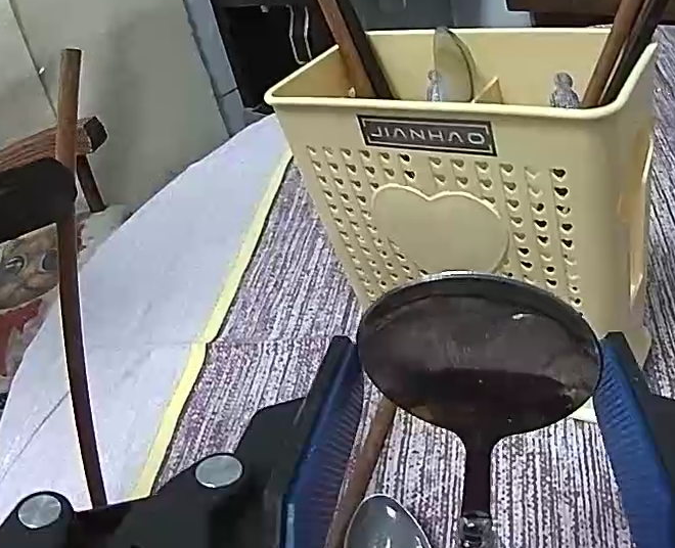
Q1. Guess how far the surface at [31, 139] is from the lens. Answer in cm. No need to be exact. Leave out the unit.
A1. 84

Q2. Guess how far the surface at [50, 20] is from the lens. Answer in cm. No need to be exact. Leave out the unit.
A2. 89

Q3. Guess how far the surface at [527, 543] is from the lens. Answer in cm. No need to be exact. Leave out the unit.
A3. 22

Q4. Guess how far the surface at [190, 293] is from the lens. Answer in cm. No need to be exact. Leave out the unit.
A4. 43

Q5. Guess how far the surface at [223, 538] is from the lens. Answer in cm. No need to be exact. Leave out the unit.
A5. 8

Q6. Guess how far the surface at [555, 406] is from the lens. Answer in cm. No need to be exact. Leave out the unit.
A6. 11

